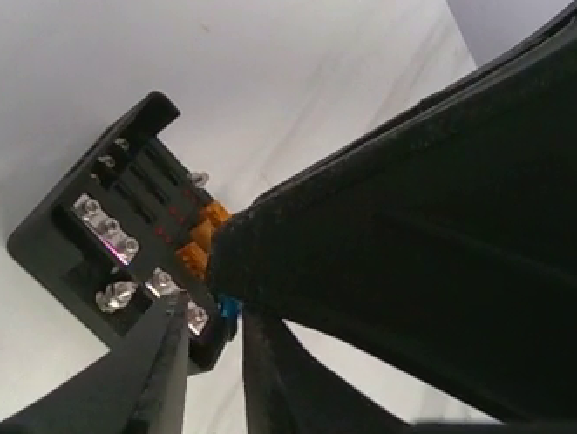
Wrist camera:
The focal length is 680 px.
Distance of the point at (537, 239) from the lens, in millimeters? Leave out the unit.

110

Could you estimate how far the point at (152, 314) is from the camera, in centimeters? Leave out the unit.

13

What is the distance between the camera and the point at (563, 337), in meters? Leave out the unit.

0.11

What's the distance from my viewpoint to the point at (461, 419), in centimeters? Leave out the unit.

43

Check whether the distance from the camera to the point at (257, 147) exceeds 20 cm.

yep

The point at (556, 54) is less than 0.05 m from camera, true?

nope

